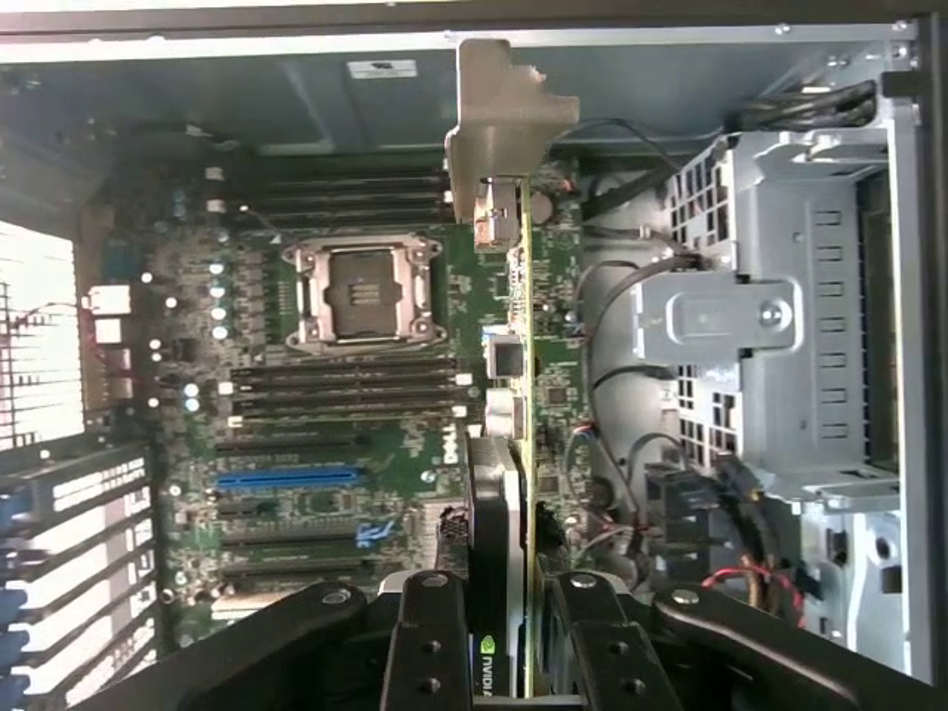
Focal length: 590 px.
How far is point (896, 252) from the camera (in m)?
0.240
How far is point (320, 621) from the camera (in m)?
0.092
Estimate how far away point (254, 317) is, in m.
0.372
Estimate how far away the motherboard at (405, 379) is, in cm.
38.3
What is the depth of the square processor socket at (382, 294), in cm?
37.5
